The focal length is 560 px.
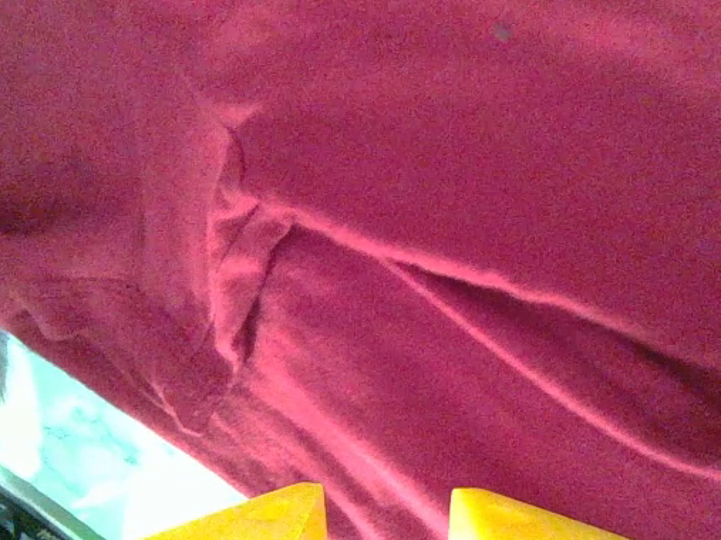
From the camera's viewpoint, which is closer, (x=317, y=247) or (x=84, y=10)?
(x=317, y=247)

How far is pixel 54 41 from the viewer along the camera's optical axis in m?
0.193

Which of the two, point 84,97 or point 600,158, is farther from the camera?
point 84,97

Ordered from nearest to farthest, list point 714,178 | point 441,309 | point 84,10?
1. point 714,178
2. point 441,309
3. point 84,10

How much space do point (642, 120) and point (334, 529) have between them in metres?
0.154

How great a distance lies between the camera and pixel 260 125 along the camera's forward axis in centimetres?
15.2

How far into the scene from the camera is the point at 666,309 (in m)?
0.104

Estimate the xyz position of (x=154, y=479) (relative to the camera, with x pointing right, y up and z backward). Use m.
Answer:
(-0.093, -0.094, -0.250)

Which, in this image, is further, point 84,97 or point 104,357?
point 104,357

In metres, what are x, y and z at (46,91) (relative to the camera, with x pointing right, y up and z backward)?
(-0.110, 0.062, -0.203)

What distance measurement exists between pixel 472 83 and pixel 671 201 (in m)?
0.046

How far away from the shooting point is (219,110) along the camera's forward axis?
0.152 meters

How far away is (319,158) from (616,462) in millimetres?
101

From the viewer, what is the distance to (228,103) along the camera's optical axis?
0.149m

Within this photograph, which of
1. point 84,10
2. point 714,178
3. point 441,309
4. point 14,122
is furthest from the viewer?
point 14,122

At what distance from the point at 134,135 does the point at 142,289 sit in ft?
0.182

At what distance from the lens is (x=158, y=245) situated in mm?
195

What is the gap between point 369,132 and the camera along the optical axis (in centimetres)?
13.5

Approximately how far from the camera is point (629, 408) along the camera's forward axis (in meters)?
0.110

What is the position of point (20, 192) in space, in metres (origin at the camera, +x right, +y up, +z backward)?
(-0.135, 0.031, -0.228)

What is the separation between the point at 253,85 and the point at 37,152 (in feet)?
0.376

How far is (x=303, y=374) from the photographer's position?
0.571ft

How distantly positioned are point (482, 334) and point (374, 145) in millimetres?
52
